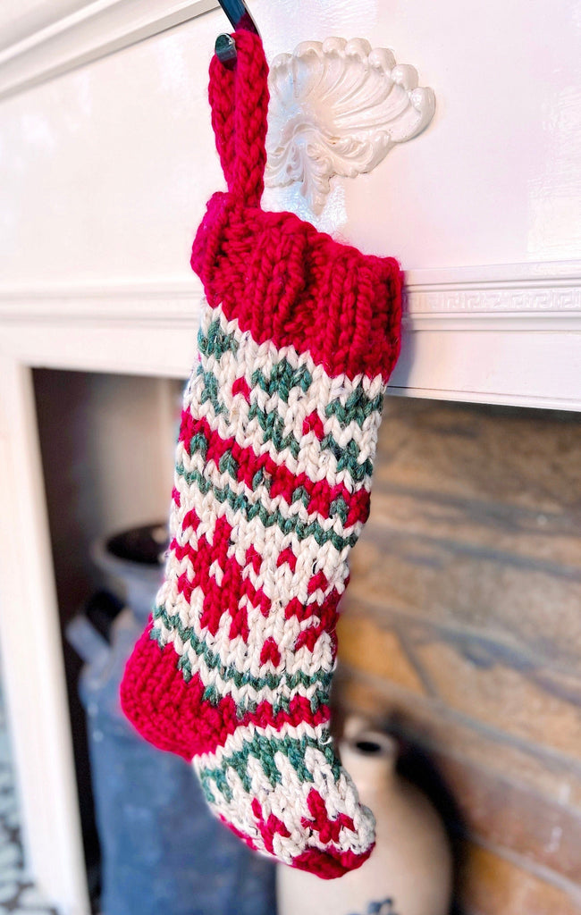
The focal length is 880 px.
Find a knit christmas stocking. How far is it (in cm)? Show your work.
Position in the image: (268, 505)
Opposite edges: (256, 37), (262, 851)
Span in pixels = √((262 - 256)² + (851 - 37)²) = 814 px
Real span ≈ 57.7 cm
Distance = focal length × real span / span in pixels = 880 × 57.7 / 814 = 62.4 cm
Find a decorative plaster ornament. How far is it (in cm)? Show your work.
Position in the image: (339, 113)
Opposite edges: (267, 167), (408, 65)
Span in pixels = √((408 - 267)² + (167 - 65)²) = 174 px
Real span ≈ 11.6 cm
Distance = focal length × real span / span in pixels = 880 × 11.6 / 174 = 58.7 cm
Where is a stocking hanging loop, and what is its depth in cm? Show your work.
Position in the image: (241, 116)
Opposite edges: (241, 29), (247, 204)
Span in pixels = √((247 - 241)² + (204 - 29)²) = 175 px
Real span ≈ 11.7 cm
Distance = focal length × real span / span in pixels = 880 × 11.7 / 175 = 58.8 cm
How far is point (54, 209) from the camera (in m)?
0.857
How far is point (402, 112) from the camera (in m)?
0.562
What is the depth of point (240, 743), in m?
0.665
